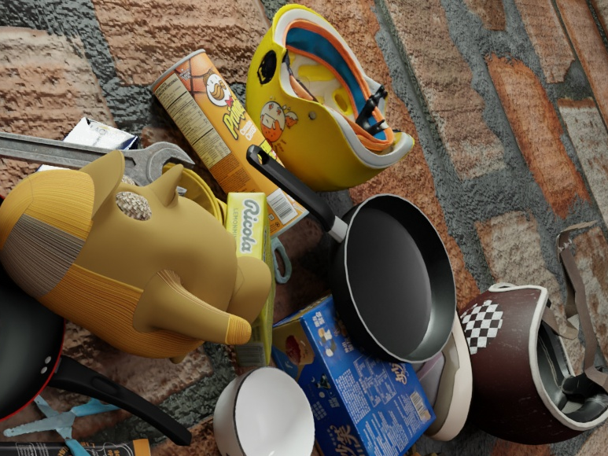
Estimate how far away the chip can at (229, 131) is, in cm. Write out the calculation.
Edges: (174, 65), (289, 228)
Actual span across the line of sight ≈ 22.8 cm
Apparent span = √((289 − 174)² + (228 − 65)²) = 199 px
Focal length ≈ 720 px
Depth = focal length × actual span / apparent span = 720 × 22.8 / 199 = 82.5 cm
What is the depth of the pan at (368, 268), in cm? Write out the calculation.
Edges: (259, 146), (384, 359)
Actual span across the line of sight ≈ 28.2 cm
Apparent span = √((384 − 259)² + (359 − 146)²) = 247 px
Depth = focal length × actual span / apparent span = 720 × 28.2 / 247 = 82.2 cm
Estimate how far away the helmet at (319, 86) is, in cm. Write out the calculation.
Edges: (276, 11), (383, 170)
Actual span across the line of sight ≈ 24.2 cm
Apparent span = √((383 − 276)² + (170 − 11)²) = 192 px
Depth = focal length × actual span / apparent span = 720 × 24.2 / 192 = 90.8 cm
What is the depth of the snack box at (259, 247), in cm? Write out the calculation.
Edges: (245, 192), (258, 368)
Actual span across the line of sight ≈ 18.1 cm
Apparent span = √((258 − 245)² + (368 − 192)²) = 176 px
Depth = focal length × actual span / apparent span = 720 × 18.1 / 176 = 74.0 cm
